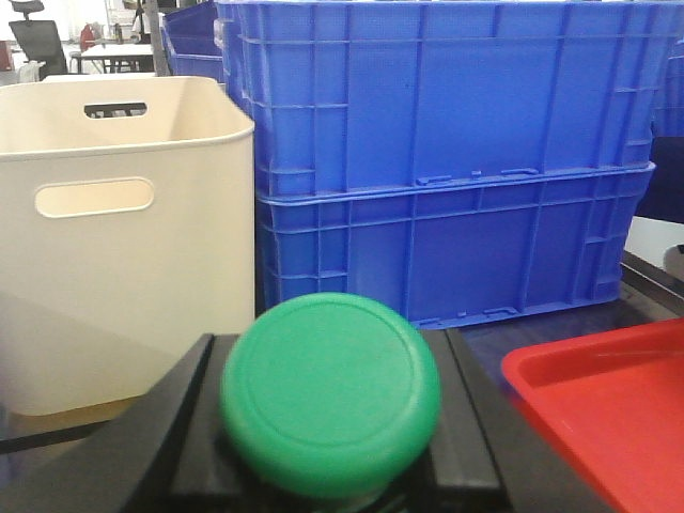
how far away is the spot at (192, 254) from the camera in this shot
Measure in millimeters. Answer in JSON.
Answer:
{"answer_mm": 425}
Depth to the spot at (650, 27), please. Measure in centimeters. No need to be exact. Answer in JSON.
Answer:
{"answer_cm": 49}
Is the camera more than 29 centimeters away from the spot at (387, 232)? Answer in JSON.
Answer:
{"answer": true}
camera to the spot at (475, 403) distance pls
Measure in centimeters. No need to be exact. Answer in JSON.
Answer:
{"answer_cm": 9}
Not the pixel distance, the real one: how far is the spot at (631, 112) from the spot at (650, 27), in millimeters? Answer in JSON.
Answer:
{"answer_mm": 80}
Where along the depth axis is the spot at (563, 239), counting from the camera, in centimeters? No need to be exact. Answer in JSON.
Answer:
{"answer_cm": 57}
